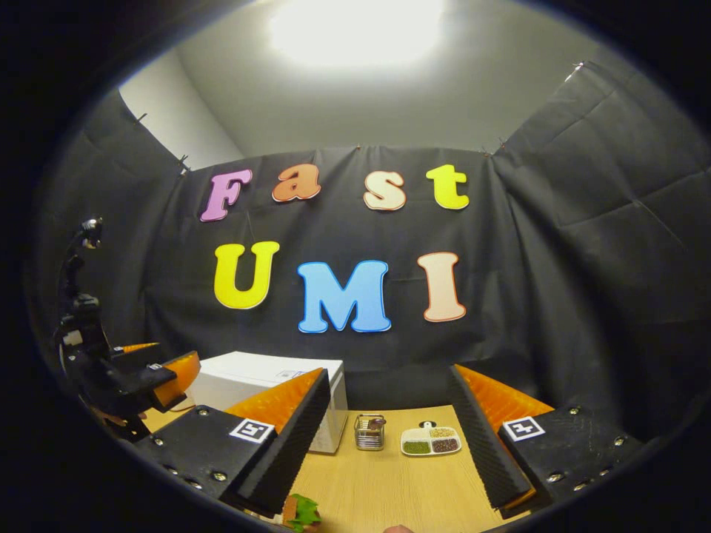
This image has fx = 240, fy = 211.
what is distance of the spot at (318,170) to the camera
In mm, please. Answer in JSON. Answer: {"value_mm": 1053}
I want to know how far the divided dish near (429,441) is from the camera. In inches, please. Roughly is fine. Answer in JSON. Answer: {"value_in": 17}
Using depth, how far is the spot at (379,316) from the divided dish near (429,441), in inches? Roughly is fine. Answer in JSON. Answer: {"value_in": 21}
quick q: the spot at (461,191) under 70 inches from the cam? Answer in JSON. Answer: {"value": true}
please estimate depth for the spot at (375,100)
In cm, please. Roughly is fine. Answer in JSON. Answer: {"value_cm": 159}
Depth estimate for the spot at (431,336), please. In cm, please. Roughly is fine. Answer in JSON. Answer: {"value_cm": 82}
